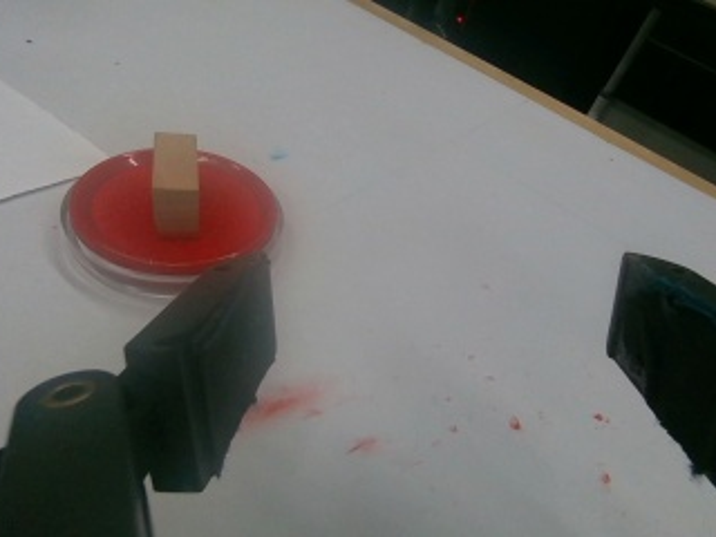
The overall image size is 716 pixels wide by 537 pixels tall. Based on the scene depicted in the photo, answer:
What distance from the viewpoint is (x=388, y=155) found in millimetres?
299

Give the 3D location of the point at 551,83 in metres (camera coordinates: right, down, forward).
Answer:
(0.699, -0.667, 1.691)

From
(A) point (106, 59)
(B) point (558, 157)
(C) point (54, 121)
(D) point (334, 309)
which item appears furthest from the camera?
(B) point (558, 157)

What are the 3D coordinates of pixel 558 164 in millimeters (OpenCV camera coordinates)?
(149, -78, 350)

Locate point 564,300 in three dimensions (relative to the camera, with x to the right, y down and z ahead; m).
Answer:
(0.105, 0.016, 0.238)

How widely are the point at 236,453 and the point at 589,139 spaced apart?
382mm

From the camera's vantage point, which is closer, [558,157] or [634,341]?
[634,341]

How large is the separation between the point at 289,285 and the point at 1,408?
0.098 m

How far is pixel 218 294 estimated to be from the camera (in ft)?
0.268

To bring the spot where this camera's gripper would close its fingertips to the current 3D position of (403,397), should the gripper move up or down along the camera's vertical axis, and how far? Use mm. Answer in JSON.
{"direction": "down", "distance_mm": 41}

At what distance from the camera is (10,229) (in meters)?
0.191

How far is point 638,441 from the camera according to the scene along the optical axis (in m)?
0.186

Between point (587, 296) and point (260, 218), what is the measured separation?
0.554ft

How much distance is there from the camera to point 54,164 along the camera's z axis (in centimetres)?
22.2

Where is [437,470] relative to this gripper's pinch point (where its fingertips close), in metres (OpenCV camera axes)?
(0.007, 0.061, 0.048)

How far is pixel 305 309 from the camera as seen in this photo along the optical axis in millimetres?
196

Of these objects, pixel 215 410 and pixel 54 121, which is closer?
pixel 215 410

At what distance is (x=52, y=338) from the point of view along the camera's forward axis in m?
0.163

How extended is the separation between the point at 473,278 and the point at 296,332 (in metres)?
0.094

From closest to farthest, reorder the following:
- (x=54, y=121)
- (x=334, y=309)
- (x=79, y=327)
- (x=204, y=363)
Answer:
(x=204, y=363), (x=79, y=327), (x=334, y=309), (x=54, y=121)

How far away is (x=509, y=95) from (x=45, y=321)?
0.392 m

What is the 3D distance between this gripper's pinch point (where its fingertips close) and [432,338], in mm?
93

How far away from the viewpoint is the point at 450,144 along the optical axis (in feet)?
1.081

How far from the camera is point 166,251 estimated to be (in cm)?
18.2

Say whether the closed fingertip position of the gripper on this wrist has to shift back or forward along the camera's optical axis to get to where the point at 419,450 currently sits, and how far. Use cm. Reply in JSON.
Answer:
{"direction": "forward", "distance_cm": 5.2}

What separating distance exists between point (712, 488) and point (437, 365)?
11.9cm

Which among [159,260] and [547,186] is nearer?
[159,260]
